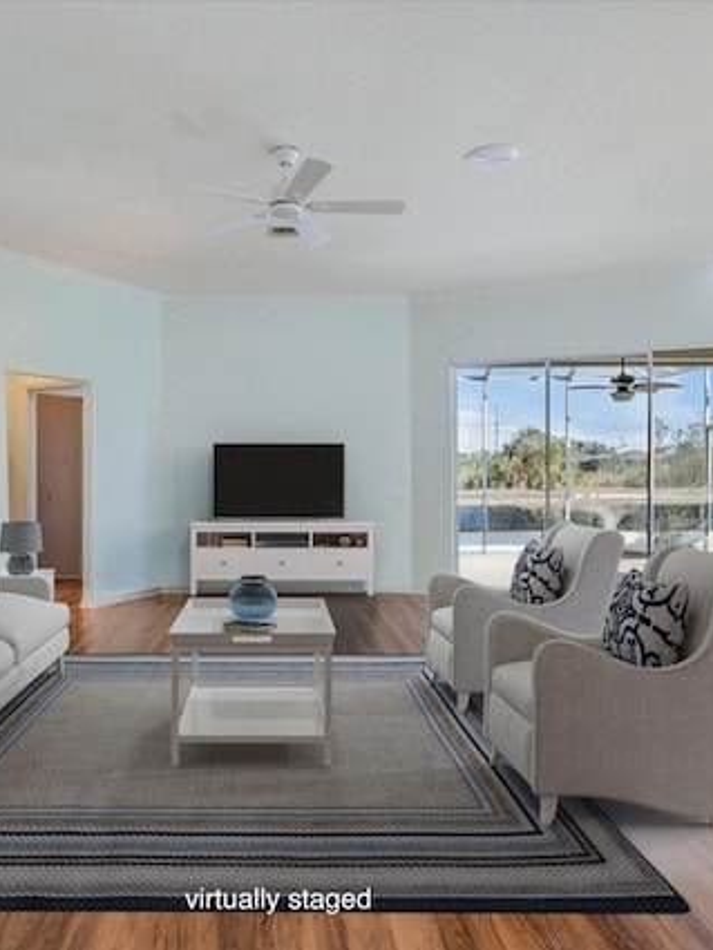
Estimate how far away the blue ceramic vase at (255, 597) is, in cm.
371.3
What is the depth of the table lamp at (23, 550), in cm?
548.0
